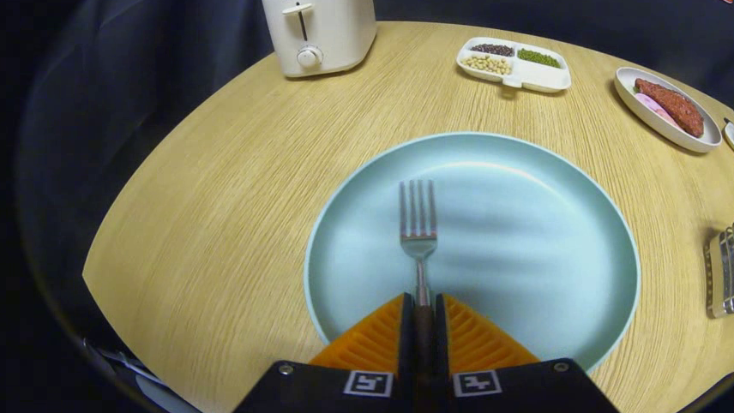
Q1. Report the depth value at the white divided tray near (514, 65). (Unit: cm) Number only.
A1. 27.6

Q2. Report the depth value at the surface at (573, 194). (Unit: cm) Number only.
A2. 15.7

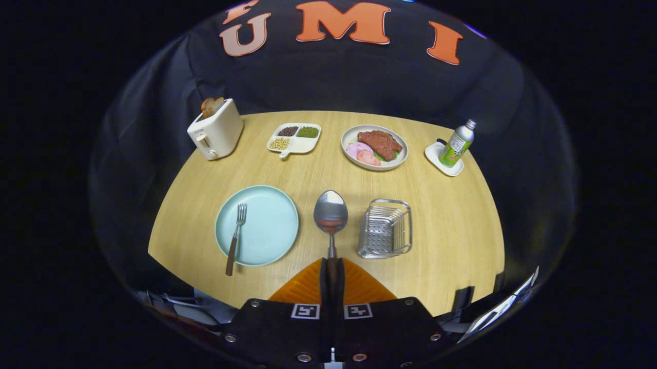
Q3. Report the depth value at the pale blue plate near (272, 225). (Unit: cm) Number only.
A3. 33.3

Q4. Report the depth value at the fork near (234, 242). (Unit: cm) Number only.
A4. 27.8

